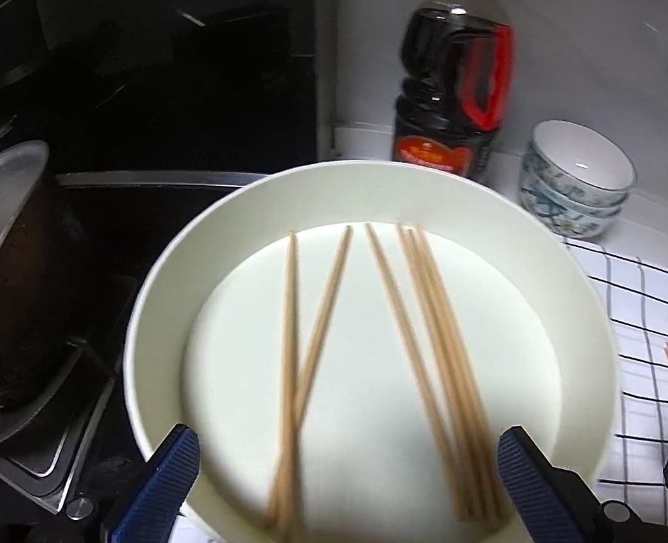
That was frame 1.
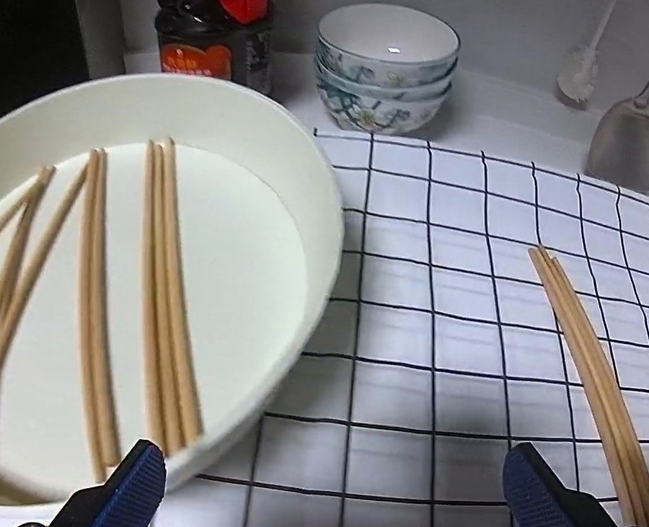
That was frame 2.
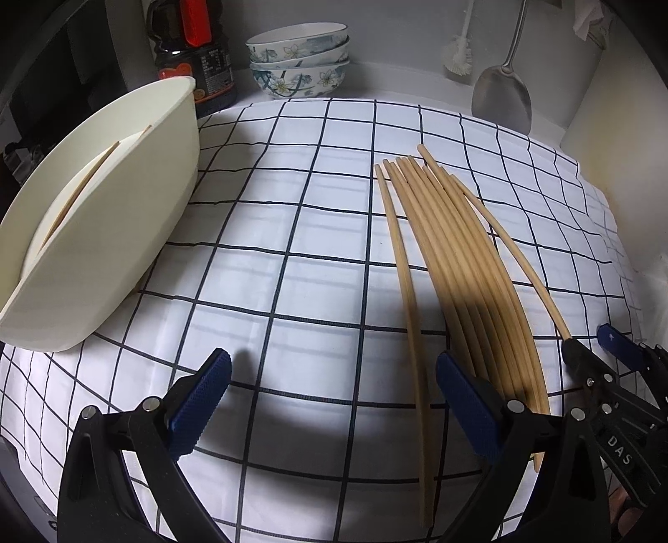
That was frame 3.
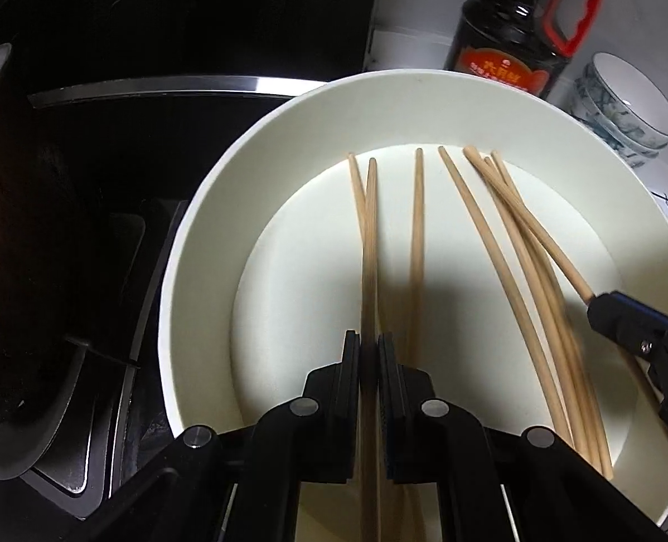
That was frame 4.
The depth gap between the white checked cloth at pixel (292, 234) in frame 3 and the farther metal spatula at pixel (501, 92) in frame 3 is 0.04 metres.
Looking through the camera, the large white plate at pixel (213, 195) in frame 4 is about 0.13 metres away.
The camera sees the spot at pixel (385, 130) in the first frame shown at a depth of 0.43 metres.
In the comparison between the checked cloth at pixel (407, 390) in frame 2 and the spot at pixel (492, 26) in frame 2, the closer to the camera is the checked cloth at pixel (407, 390) in frame 2.
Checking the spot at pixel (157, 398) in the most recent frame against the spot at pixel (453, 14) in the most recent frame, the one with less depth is the spot at pixel (157, 398) in the most recent frame.
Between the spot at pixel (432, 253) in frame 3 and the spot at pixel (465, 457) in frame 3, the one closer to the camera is the spot at pixel (465, 457) in frame 3.
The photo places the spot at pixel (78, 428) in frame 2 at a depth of 0.18 metres.
